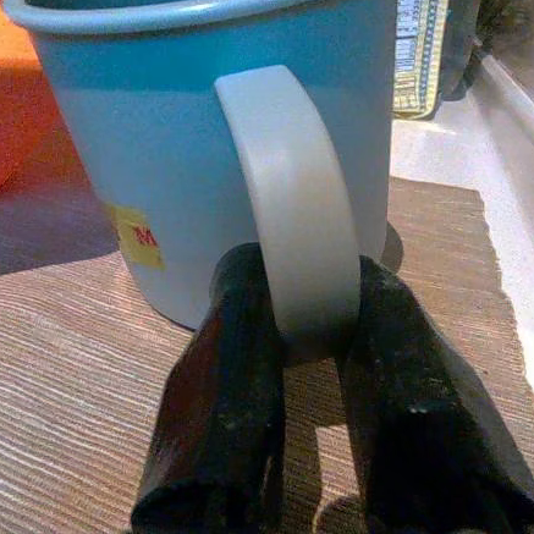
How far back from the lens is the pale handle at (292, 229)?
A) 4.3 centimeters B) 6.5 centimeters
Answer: B
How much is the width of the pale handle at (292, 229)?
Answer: 1.3 centimeters
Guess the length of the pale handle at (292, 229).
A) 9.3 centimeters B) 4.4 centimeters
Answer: B
